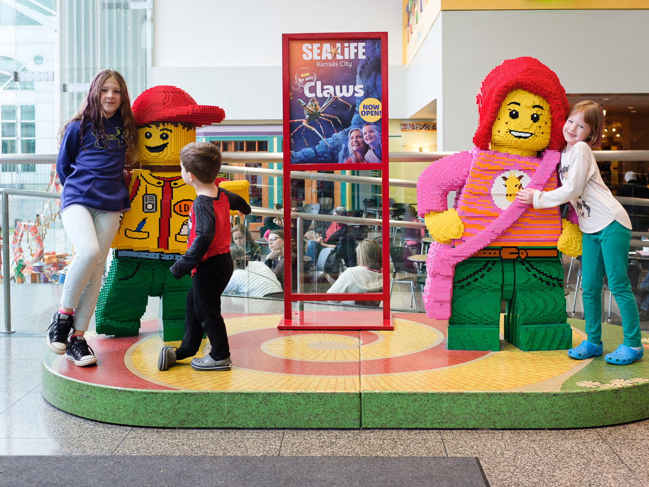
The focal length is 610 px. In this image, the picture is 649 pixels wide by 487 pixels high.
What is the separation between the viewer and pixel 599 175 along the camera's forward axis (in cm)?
259

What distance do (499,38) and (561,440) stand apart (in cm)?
554

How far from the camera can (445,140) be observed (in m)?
6.81

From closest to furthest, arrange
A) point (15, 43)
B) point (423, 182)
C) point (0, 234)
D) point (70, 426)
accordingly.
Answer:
point (70, 426) < point (423, 182) < point (0, 234) < point (15, 43)

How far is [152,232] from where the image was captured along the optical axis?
2929 millimetres

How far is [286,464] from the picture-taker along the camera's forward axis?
1962mm

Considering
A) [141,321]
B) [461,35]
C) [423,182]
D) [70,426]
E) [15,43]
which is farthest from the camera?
[15,43]

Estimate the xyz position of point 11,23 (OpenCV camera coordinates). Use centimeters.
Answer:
(-426, -300, 826)

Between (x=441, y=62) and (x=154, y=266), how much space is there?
4.88 m

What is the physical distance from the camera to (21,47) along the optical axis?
8.33m

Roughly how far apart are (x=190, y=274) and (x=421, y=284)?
6.10 feet

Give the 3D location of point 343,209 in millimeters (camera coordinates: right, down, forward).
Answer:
(120, -208, 3729)

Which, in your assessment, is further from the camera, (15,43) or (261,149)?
(261,149)

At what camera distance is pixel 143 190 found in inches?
115

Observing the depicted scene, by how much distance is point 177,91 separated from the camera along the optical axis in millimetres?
2966

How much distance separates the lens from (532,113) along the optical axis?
8.83 ft

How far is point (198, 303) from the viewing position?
8.09ft

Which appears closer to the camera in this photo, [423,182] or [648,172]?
[423,182]

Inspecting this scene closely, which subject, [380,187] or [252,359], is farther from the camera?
[380,187]

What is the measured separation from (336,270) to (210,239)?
140 centimetres

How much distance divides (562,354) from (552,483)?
39.3 inches

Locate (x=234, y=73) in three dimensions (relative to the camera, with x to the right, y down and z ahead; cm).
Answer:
(-151, -288, 1023)

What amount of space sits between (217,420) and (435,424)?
81cm
